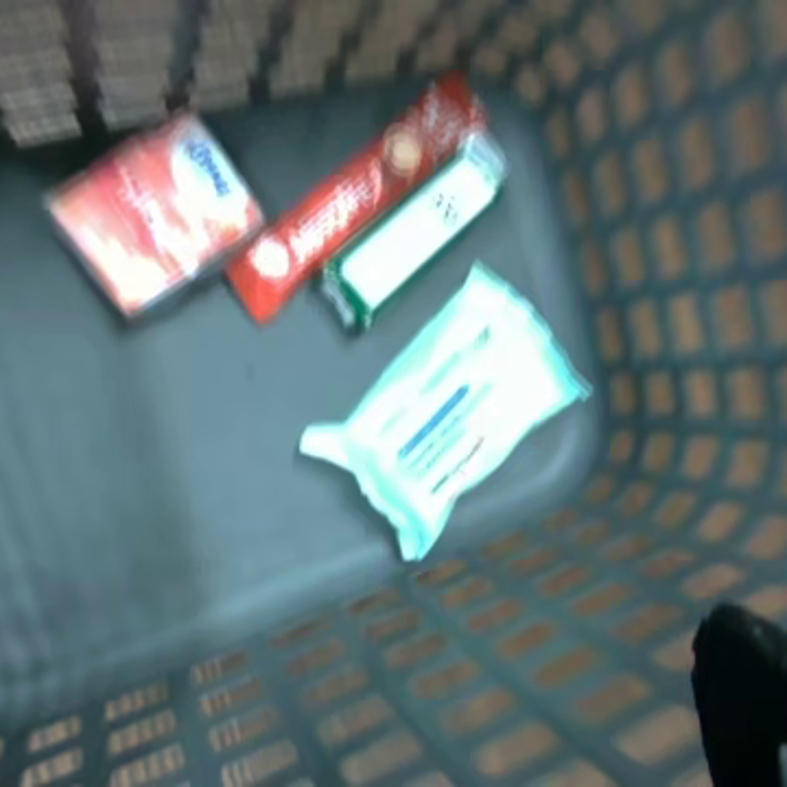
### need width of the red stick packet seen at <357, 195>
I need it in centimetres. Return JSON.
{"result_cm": 2.8}

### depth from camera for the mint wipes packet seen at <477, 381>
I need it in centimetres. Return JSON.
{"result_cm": 33.5}

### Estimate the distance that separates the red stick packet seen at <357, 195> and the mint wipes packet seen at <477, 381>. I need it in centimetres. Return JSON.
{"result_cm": 10.3}

